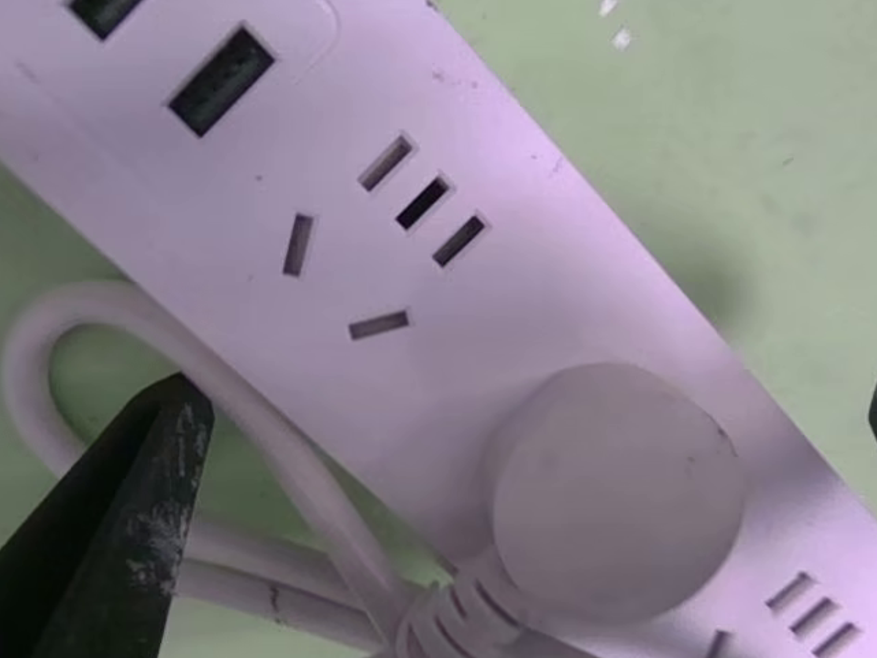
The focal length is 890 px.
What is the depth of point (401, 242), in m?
0.098
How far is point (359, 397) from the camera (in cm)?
10.3
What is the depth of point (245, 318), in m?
0.098
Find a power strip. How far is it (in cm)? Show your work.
Pixel: (223, 86)
Edge pixels: (328, 454), (578, 174)
Size in pixels = sqrt((578 - 328)**2 + (454 - 174)**2) = 375 px
Real size ~ 4.3 cm
Depth = focal length * real size / size in pixels = 890 * 4.3 / 375 = 10.2 cm
